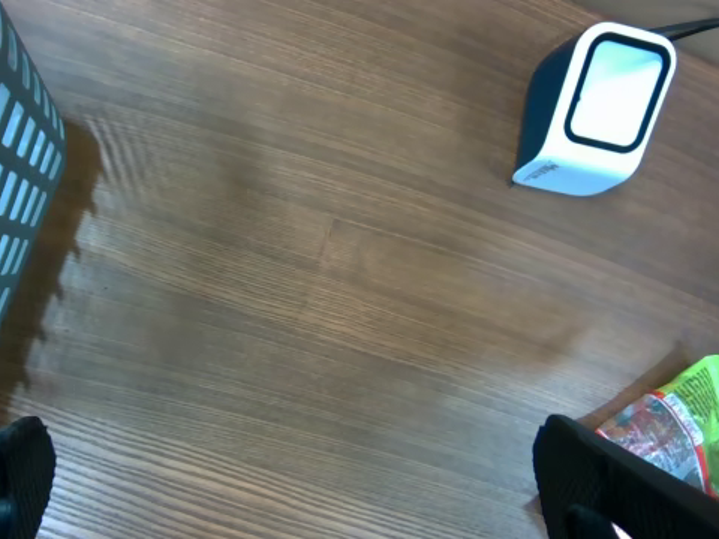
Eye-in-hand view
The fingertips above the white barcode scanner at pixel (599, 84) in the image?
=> No.
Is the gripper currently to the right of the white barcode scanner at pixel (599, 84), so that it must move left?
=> No.
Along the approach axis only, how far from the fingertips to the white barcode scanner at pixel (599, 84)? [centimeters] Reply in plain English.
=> It's 33.9 cm.
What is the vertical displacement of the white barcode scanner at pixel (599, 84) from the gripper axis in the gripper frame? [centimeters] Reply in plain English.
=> Approximately 3.7 cm up.
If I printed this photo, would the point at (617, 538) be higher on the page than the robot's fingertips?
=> No.
